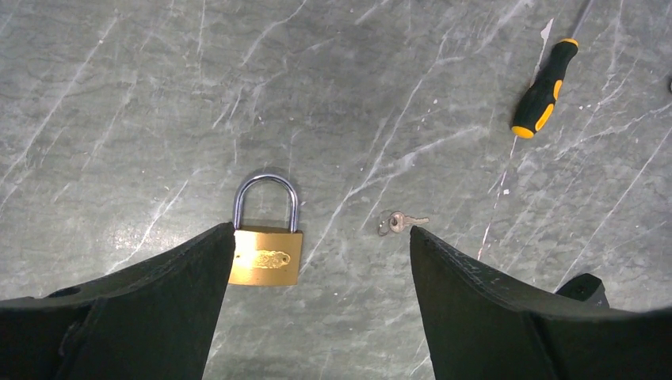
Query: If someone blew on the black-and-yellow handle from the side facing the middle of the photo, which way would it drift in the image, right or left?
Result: Right
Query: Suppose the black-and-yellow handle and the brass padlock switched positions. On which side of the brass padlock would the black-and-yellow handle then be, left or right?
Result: Left
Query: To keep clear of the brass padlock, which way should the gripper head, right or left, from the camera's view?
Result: Right
